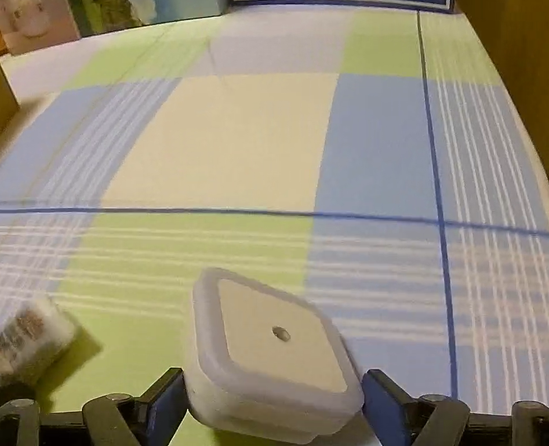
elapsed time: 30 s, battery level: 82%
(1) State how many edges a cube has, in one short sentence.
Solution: A cube has twelve edges.
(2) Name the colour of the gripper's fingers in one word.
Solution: Black
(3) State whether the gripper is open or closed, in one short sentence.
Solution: The gripper is open.
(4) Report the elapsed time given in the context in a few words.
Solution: 30 seconds
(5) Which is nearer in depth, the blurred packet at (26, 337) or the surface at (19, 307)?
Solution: The blurred packet at (26, 337)
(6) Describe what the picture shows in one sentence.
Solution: A white and grey rounded-square object with a small hole in its top sits by a gripper's dark fingers on a table with a blue, green and cream checked cloth, with a blurry pale object at the left.
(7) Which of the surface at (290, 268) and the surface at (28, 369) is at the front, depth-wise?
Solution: The surface at (28, 369)
